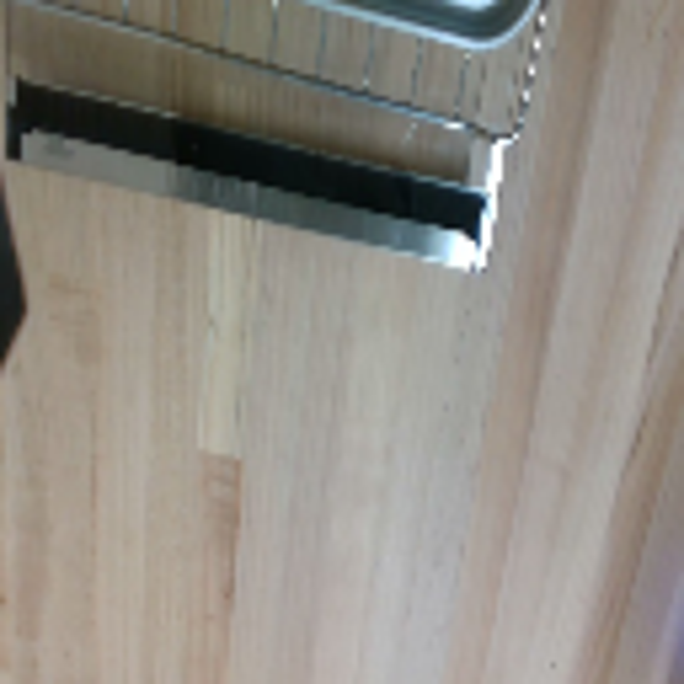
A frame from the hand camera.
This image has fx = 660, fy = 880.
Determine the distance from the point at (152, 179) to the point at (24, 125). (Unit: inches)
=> 3.0 inches
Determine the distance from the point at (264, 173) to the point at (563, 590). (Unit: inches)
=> 12.2 inches
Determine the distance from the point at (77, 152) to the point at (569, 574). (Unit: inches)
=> 15.5 inches
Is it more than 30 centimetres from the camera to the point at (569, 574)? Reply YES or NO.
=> YES
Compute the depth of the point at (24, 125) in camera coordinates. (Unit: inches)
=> 15.2 inches
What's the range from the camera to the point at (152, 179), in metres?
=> 0.391 metres
